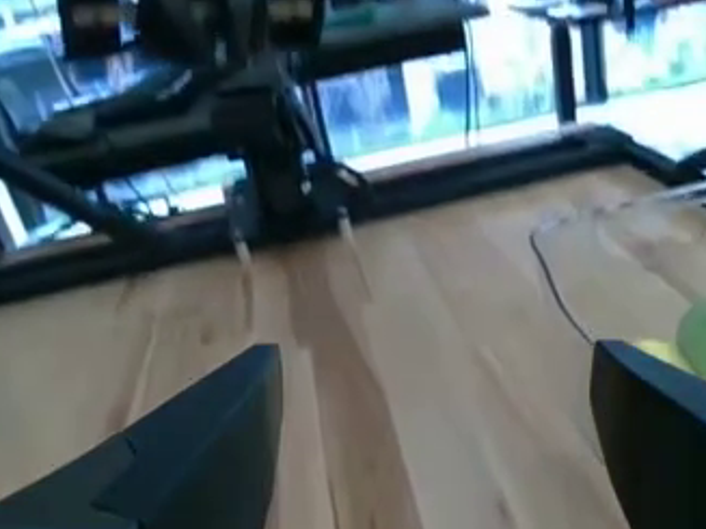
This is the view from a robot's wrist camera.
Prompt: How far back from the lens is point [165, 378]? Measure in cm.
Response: about 51.8 cm

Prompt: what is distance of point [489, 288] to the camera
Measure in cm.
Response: about 54.6 cm

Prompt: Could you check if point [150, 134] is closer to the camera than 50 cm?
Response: no

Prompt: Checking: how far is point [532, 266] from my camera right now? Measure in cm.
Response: about 56.5 cm

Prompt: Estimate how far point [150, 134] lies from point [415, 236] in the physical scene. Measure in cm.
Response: about 53.3 cm

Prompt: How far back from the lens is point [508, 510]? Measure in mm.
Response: about 344 mm

